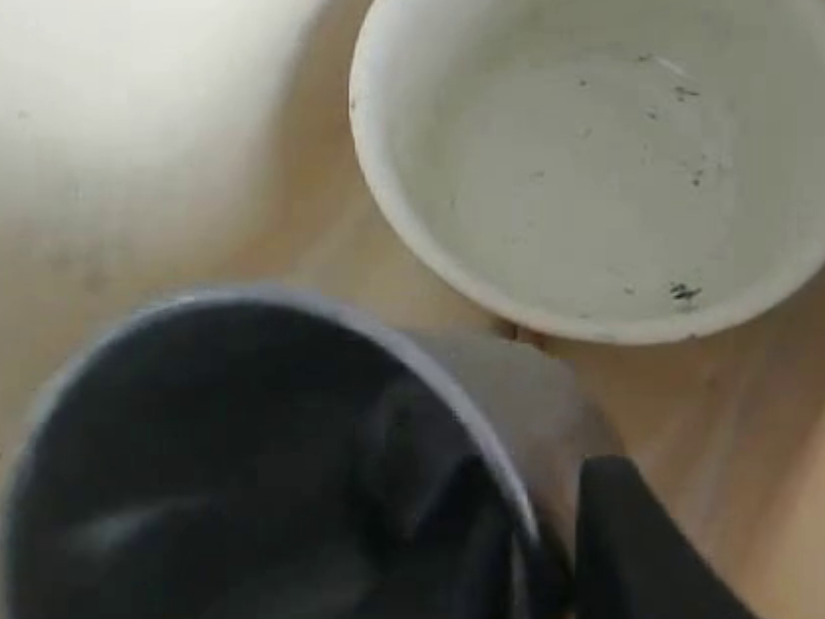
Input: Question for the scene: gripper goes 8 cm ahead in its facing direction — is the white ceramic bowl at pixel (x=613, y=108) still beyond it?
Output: Yes.
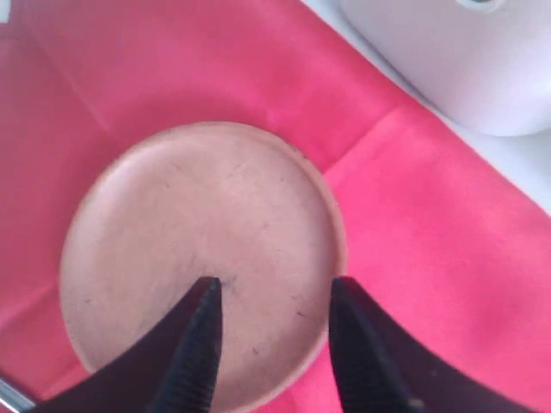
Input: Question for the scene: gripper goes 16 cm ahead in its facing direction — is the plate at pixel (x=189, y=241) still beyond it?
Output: No.
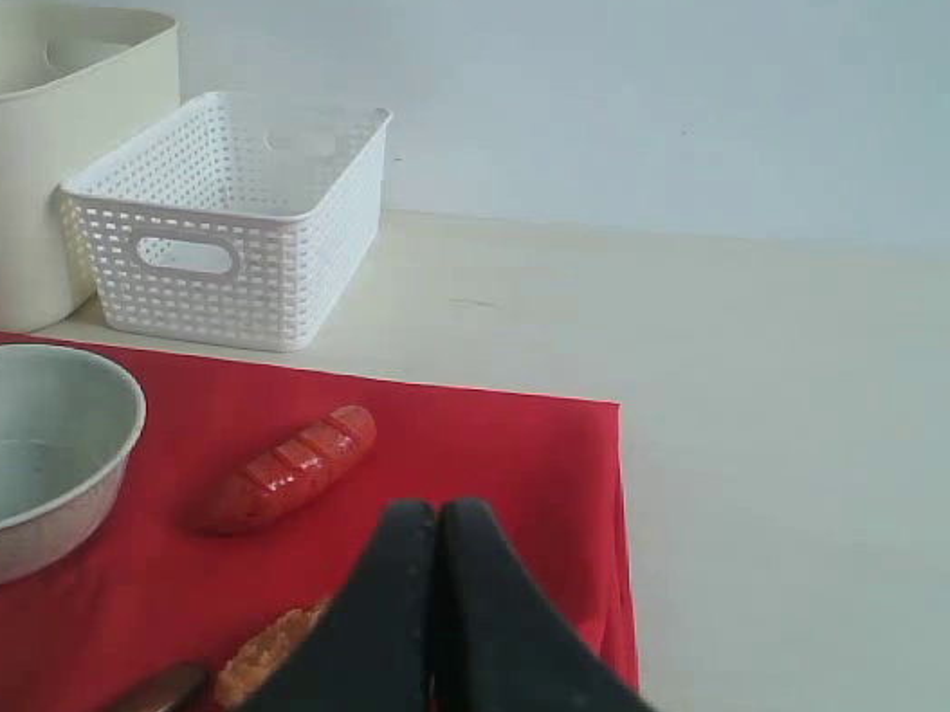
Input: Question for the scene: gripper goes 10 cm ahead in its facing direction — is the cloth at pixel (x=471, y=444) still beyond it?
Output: Yes.
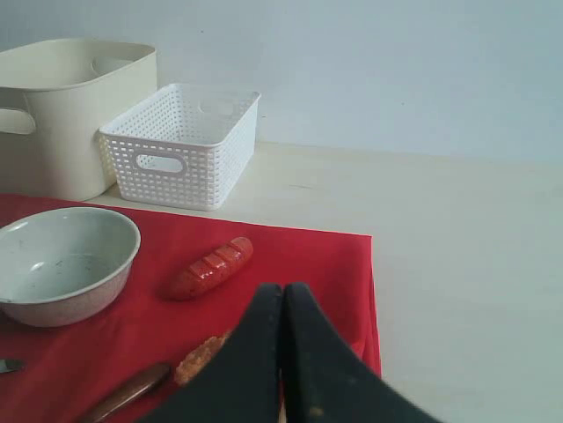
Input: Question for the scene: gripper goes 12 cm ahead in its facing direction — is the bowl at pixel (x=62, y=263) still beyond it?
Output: Yes.
